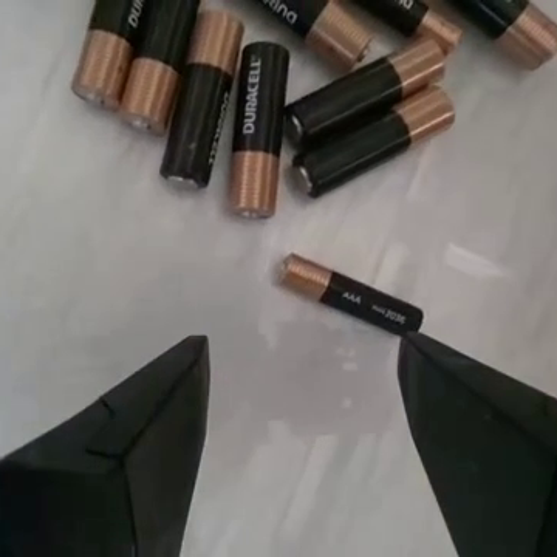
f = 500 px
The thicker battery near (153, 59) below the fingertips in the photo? no
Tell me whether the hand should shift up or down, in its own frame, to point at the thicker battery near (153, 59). up
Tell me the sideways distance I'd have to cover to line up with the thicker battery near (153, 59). left 0.038 meters
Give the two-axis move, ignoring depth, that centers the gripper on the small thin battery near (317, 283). right 0.007 meters and up 0.003 meters
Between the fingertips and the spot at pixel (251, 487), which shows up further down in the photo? the spot at pixel (251, 487)
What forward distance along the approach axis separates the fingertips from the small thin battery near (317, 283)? about 0.037 meters
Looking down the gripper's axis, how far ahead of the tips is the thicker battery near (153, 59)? about 0.052 meters
